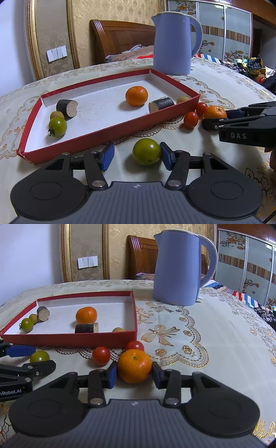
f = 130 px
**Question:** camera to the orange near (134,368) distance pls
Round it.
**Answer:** 12cm

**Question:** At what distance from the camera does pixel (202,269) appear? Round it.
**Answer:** 194cm

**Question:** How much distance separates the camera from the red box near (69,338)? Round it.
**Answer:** 18cm

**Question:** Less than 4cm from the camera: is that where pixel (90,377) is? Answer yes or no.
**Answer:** no

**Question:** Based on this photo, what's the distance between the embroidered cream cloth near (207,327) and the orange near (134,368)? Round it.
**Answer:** 23cm

